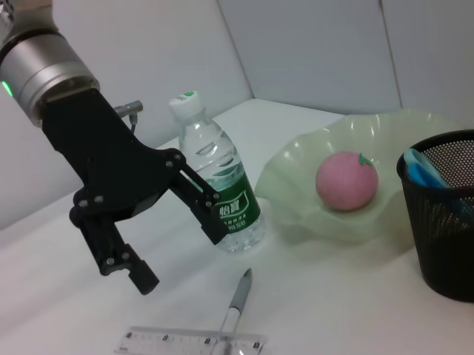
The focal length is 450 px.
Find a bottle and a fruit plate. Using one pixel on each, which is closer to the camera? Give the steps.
Bottle: pixel (206, 146), depth ≈ 43.9 cm
Fruit plate: pixel (382, 136), depth ≈ 53.3 cm
Comparison: 43.9 < 53.3
Closer to the camera: bottle
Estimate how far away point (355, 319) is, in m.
0.355
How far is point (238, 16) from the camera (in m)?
0.834
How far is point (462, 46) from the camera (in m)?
0.488
